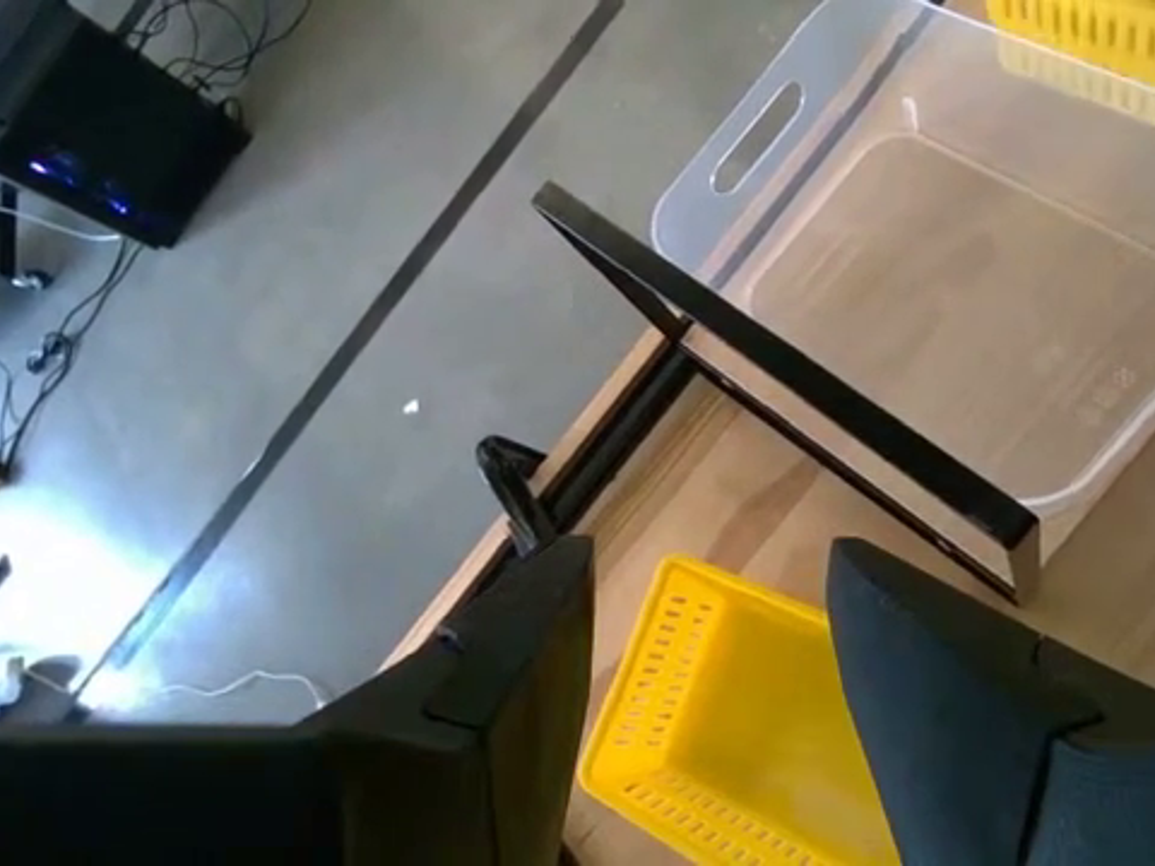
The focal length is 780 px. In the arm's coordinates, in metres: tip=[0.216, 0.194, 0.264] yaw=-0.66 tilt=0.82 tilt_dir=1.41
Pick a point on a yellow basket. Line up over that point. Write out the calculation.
Yellow basket: at (723, 761)
Where the gripper would land: (956, 668)
Gap right in the picture ≈ -0.120 m
Gap up in the picture ≈ -0.038 m
Picture right, in the arm's axes = (cos(yaw), sin(yaw)) = (cos(-0.66), sin(-0.66)) = (0.790, -0.613)
Picture up, in the arm's axes = (-sin(yaw), cos(yaw)) = (0.613, 0.790)
Move = gap right × picture right + gap up × picture up = -0.120 × (0.790, -0.613) + (-0.038) × (0.613, 0.790) = (-0.118, 0.044) m
Goal = tip + move = (0.216, 0.194) + (-0.118, 0.044) = (0.098, 0.238) m
Length of the move = √((-0.118)² + 0.044²) = 0.126 m
Lined up before the move (within 0.02 m)? 0.126 ≥ 0.02, so no
